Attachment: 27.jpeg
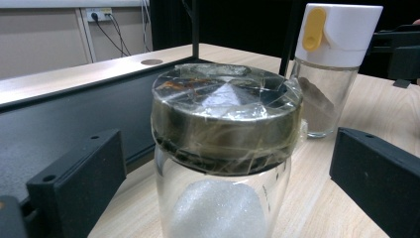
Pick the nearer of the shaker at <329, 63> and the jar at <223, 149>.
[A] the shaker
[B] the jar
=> B
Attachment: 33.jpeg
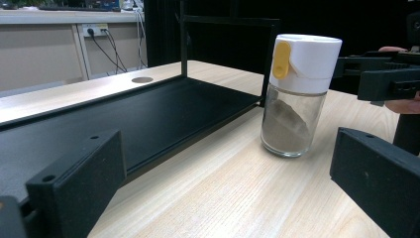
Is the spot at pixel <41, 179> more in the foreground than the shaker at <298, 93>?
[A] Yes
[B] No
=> A
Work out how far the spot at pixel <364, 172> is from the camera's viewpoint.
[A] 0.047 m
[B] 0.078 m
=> B
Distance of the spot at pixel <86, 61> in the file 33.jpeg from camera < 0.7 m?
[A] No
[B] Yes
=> A
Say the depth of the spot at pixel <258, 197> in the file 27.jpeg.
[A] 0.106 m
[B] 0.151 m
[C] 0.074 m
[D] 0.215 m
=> C
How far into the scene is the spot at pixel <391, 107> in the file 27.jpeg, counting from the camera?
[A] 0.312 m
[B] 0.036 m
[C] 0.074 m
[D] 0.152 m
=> A
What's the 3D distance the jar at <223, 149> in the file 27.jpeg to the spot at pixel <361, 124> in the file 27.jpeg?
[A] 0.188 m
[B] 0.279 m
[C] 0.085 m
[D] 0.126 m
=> B
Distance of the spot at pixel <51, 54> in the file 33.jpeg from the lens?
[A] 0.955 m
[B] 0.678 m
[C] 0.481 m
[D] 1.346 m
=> D
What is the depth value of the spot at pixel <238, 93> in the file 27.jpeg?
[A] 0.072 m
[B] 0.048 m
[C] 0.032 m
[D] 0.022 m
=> A
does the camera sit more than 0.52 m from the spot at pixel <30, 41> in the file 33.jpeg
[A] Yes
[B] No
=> A
